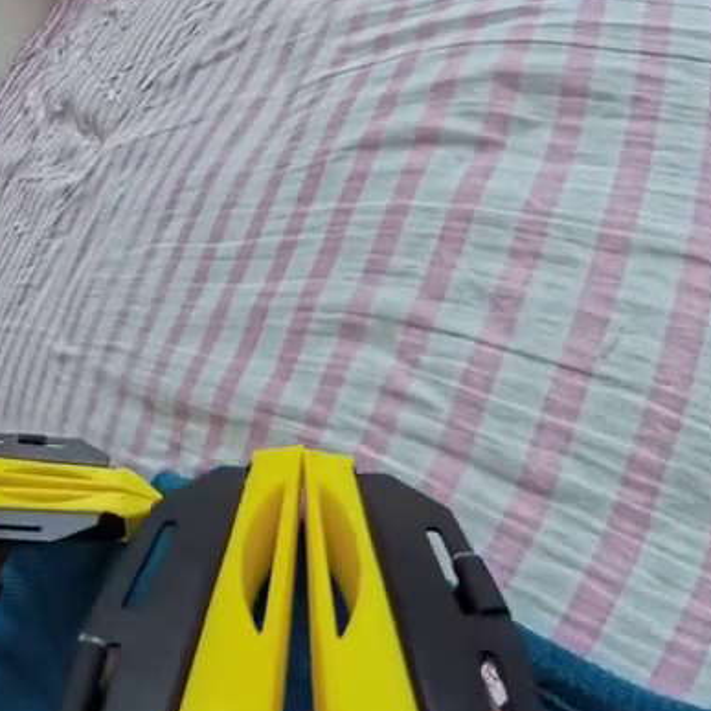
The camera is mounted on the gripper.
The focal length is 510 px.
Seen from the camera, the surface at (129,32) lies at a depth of 69 cm.
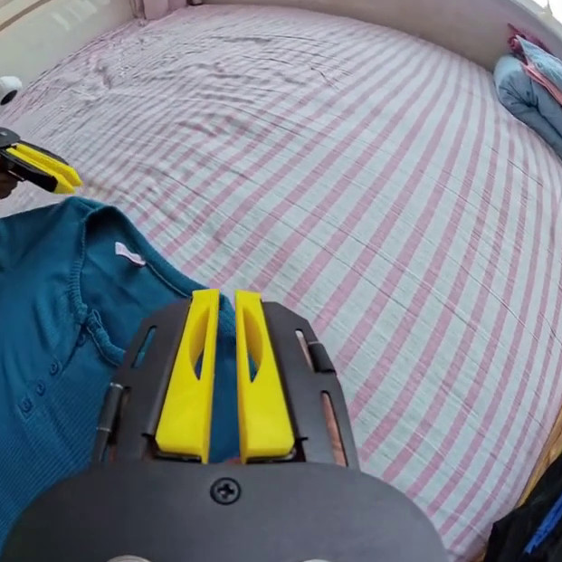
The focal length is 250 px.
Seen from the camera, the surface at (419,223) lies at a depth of 29 cm.
